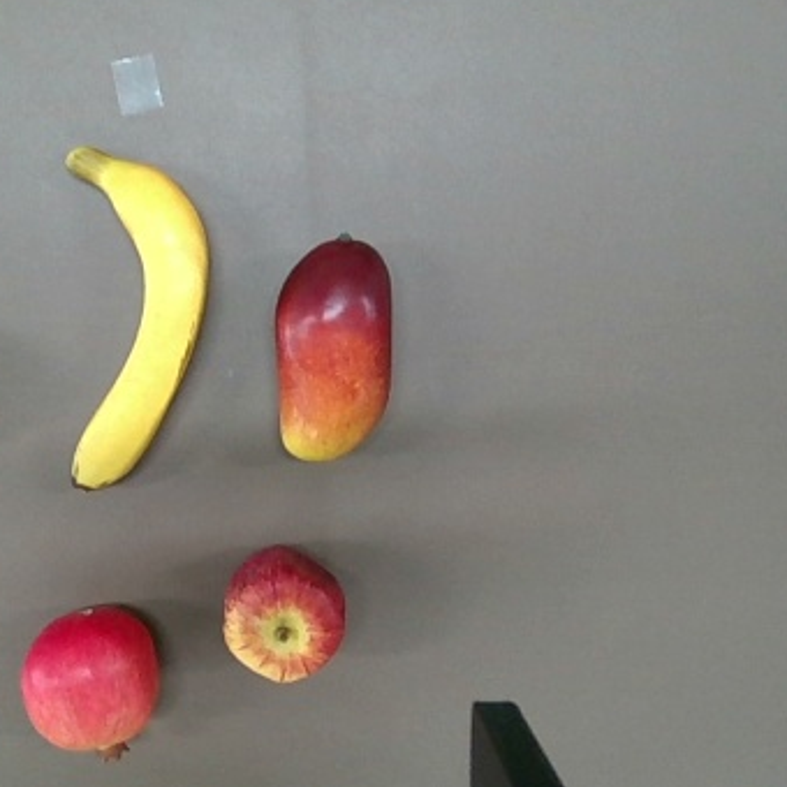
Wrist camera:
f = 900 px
Operator: How wide is the apple @ (x=285, y=598) where the fingers would close on it? Reply in plain English.
Robot: 0.066 m
Operator: Estimate the real-world distance between the banana @ (x=160, y=221) and the apple @ (x=285, y=598). Reply in plain English.
Robot: 0.213 m
